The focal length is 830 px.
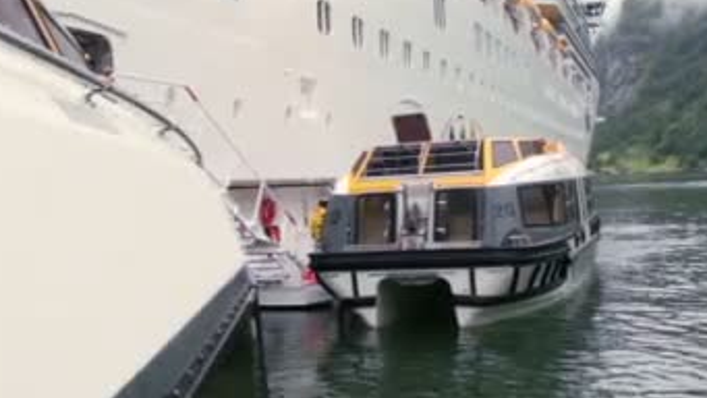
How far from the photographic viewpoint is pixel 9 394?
1297 mm

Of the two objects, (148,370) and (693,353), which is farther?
(693,353)

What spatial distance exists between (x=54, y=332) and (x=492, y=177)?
10.9 metres

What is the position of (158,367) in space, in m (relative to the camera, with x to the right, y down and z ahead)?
(-0.47, 0.41, 2.00)

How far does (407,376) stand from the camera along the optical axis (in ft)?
31.6

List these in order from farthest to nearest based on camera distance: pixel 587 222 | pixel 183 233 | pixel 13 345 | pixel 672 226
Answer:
pixel 672 226 → pixel 587 222 → pixel 183 233 → pixel 13 345

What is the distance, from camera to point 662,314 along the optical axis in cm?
1263

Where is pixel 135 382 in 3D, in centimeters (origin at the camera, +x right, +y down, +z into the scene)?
(-48, 41, 183)

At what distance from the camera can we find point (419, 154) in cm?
1313

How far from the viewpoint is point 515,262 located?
1144 cm

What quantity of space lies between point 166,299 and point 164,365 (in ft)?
0.83

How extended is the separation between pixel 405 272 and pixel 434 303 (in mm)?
2115

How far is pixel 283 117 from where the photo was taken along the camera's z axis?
14412 millimetres

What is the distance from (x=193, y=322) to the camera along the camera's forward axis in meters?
2.42

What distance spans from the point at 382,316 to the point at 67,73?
32.1 feet

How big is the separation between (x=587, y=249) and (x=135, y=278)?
14764 millimetres

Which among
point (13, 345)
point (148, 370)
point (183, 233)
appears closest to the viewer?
point (13, 345)

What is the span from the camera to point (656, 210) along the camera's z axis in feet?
129

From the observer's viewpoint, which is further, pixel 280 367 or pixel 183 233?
pixel 280 367

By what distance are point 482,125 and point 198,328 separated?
1044 inches

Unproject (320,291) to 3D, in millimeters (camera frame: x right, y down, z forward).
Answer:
(-569, 1579, 14155)

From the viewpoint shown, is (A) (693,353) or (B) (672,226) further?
(B) (672,226)

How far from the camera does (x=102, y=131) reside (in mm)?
2405
